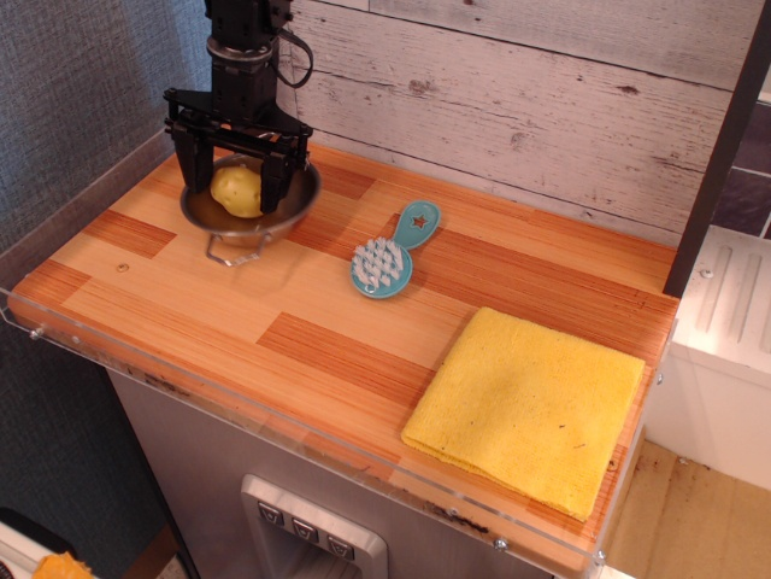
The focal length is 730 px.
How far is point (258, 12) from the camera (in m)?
0.43
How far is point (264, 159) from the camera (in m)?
0.48
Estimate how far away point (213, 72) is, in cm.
45.7
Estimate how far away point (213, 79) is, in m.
0.46
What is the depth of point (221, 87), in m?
0.46
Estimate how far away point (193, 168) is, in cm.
50.2
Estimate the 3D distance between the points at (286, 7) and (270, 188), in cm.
11.5
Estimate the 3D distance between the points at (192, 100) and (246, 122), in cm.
4.3
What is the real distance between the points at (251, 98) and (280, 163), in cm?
4.5
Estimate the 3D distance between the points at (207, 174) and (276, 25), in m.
0.13
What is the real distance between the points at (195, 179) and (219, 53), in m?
0.10
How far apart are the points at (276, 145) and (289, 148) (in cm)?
0.9
